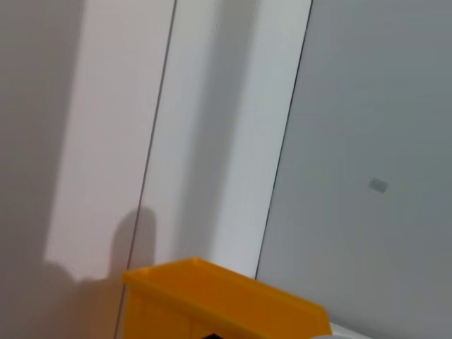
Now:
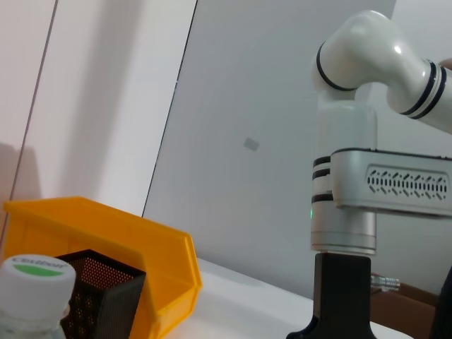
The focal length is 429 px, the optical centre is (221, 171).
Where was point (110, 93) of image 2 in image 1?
[222, 142]
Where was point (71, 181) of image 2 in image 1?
[186, 238]
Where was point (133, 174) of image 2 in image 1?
[247, 224]
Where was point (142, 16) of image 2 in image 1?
[251, 59]
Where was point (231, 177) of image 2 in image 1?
[356, 224]
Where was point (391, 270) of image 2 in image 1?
out of view
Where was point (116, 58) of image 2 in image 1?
[227, 105]
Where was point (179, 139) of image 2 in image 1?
[292, 183]
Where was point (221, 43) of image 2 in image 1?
[335, 76]
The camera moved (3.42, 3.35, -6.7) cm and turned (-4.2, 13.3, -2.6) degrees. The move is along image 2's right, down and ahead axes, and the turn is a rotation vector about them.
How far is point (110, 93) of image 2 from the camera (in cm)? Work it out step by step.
In image 1: (222, 142)
Lens distortion: small
Corrected for the turn = (222, 142) rotated by (4.2, -13.3, 2.6) degrees = (122, 107)
Parallax in y = 107 - 93 = 14 px
Pixels from centre = 107 - 171 = -64 px
Depth = (focal length * move down - pixels from centre * move ahead) / parallax = (429 * 3.35 - (-64) * (-6.7)) / 14 = (1437.15 - 428.8) / 14 = 1008.35 / 14 = 72.0 cm
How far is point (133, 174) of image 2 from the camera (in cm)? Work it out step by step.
In image 1: (247, 224)
Lens distortion: small
Corrected for the turn = (247, 224) rotated by (4.2, -13.3, 2.6) degrees = (145, 192)
Parallax in y = 192 - 174 = 18 px
Pixels from centre = 192 - 171 = 21 px
Depth = (focal length * move down - pixels from centre * move ahead) / parallax = (429 * 3.35 - 21 * (-6.7)) / 18 = (1437.15 - (-140.7)) / 18 = 1577.85 / 18 = 87.7 cm
